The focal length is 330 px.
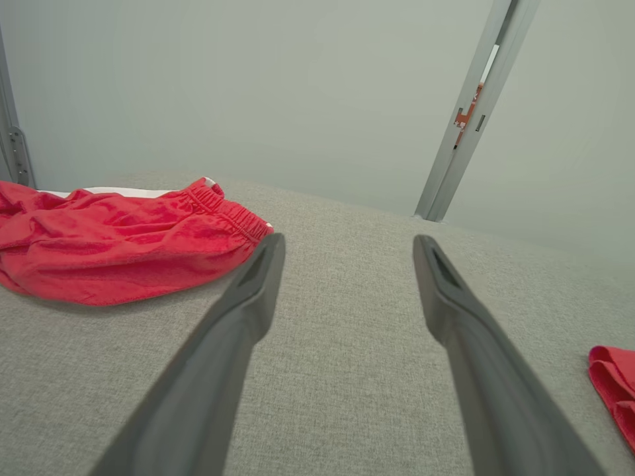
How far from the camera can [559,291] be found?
354mm

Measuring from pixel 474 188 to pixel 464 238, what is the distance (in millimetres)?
356

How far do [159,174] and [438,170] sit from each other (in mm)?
566

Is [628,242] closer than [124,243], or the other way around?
[124,243]

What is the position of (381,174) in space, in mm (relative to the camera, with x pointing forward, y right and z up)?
(738, 151, 147)

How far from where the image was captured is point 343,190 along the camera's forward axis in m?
0.77

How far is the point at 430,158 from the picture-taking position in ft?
2.32

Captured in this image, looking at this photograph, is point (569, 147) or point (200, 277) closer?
point (200, 277)

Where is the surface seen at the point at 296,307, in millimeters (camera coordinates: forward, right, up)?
(264, -16, -56)

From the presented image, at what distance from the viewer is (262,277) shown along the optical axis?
3.38 inches

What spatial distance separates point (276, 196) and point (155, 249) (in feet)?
0.76

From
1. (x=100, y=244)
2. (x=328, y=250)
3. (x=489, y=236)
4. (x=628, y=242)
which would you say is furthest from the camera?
(x=628, y=242)

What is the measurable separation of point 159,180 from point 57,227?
0.21 metres

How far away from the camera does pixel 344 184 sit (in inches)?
29.94

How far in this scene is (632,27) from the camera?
530mm

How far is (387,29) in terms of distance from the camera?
590 mm

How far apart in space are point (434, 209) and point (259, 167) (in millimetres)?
434

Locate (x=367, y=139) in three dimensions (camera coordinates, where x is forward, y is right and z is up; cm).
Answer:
(70.0, 11.1, 21.9)

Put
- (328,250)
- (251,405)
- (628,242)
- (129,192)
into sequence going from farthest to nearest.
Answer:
(628,242) → (129,192) → (328,250) → (251,405)

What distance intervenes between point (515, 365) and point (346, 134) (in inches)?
27.08

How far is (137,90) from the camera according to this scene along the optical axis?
70.1 cm

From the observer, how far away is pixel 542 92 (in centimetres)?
60.8

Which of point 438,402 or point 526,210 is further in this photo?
point 526,210
